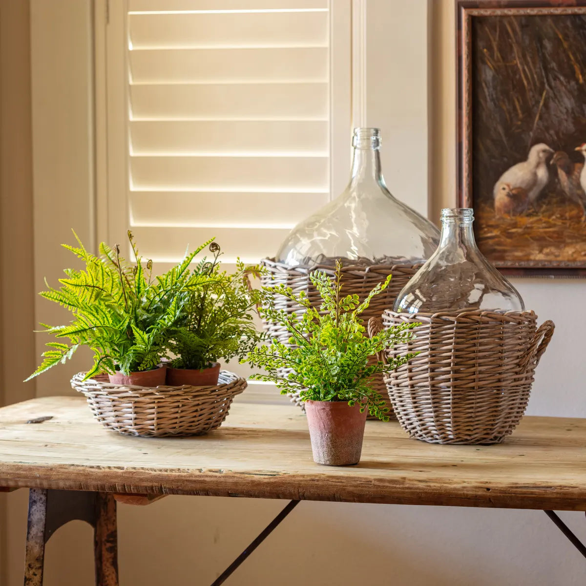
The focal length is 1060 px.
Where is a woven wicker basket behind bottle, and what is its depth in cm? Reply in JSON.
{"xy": [350, 285], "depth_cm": 201.3}
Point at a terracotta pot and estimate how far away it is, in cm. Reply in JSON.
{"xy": [336, 431], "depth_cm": 172.4}
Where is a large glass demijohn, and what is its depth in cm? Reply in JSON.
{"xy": [361, 220], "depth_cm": 209.1}
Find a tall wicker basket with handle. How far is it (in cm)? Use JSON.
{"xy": [465, 373], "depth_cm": 181.6}
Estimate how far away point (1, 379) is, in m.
2.739
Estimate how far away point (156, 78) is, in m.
2.652
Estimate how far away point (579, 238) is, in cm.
247.8
